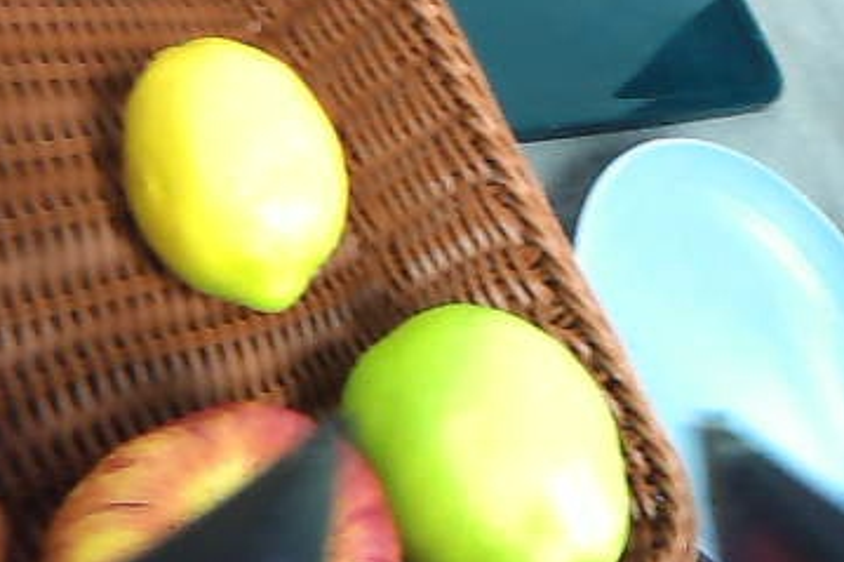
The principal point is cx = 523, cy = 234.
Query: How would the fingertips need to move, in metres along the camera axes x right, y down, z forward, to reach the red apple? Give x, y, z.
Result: (-0.072, 0.022, 0.080)
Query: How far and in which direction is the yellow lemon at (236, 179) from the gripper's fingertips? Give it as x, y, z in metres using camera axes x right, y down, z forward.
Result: (-0.073, -0.041, 0.141)
